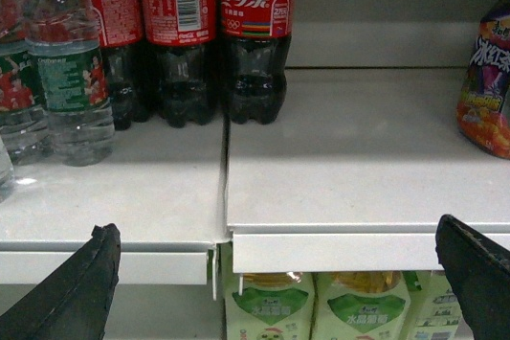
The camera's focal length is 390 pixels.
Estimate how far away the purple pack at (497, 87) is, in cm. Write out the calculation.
Actual size: about 14.7 cm
Edges: (497, 4), (497, 156)
Size in pixels = 156 - 4 = 152 px
Distance from the camera = focal length * actual size / size in pixels = 390 * 14.7 / 152 = 37.7 cm
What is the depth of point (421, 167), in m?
0.369
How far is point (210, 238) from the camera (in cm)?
29.6
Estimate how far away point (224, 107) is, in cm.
45.3
